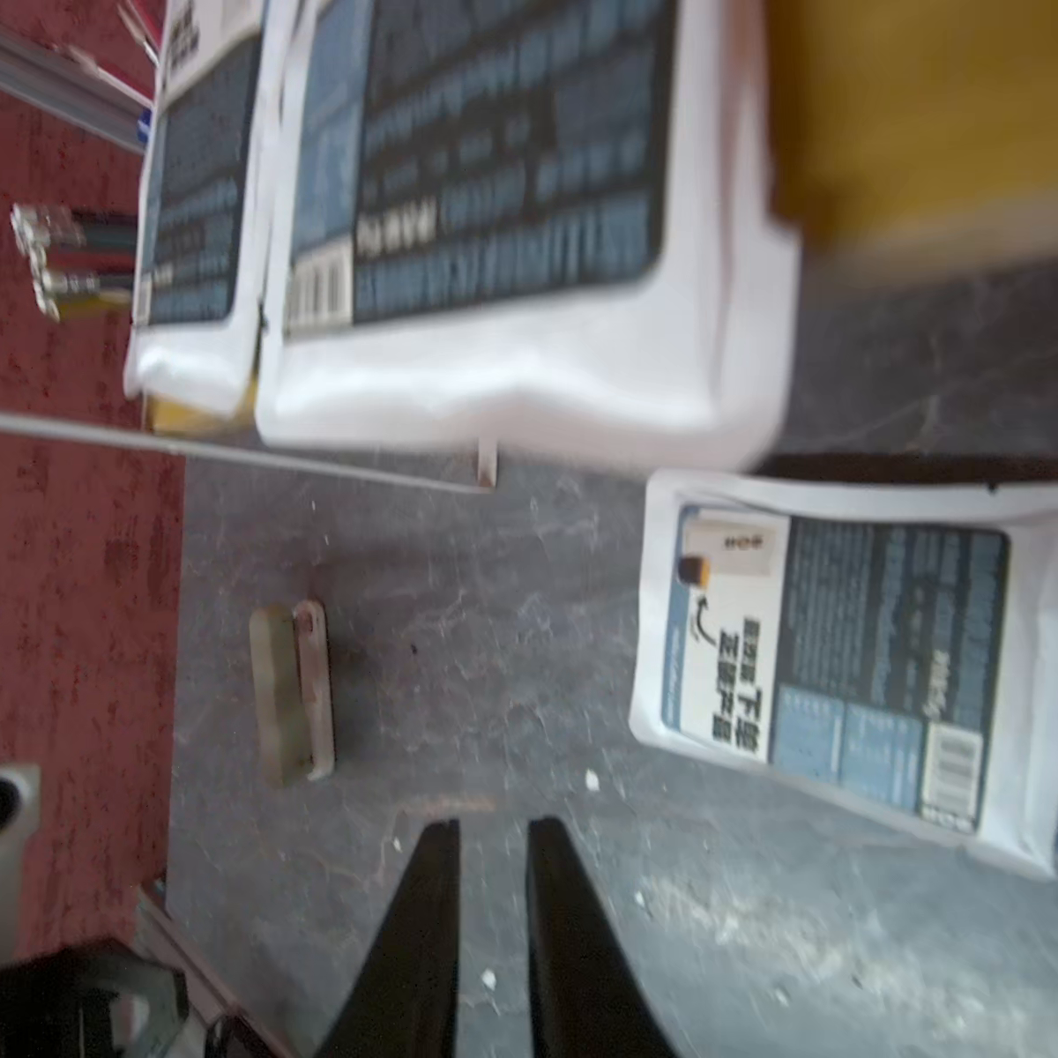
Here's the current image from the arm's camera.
To grasp the small grey-and-white block, the gripper must open about 4.5 cm.
The range from the camera to the small grey-and-white block is 37.3 cm.
